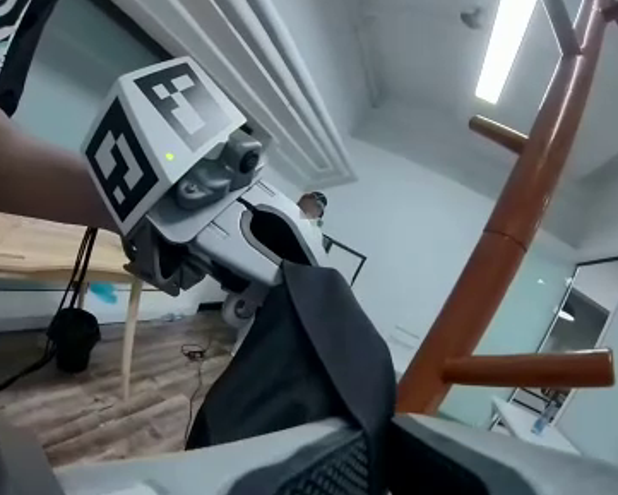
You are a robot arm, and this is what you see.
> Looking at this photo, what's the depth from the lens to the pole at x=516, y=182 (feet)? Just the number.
0.5
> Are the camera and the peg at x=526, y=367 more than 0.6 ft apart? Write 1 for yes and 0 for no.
0
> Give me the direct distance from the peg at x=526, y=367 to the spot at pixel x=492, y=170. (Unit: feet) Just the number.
10.8
